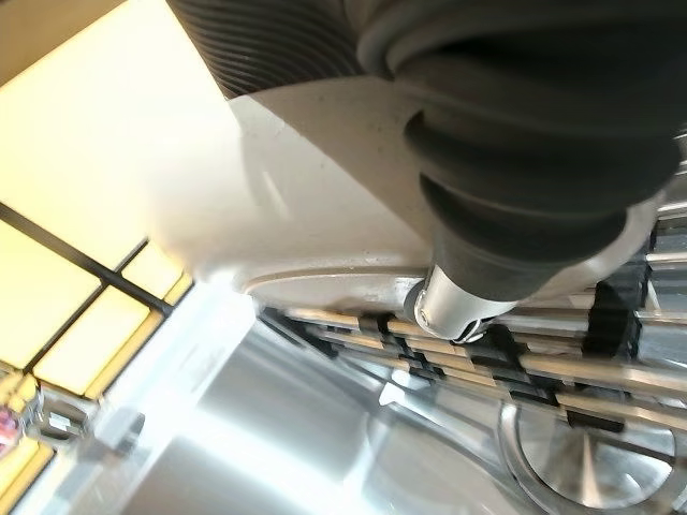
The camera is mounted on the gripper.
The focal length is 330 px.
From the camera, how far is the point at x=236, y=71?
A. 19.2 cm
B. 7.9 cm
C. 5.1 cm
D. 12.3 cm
B
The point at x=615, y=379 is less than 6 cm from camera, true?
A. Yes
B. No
B
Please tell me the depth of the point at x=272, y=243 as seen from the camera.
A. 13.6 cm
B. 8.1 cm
A
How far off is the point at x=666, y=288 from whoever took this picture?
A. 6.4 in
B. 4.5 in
B
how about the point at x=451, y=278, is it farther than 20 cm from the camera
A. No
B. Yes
A
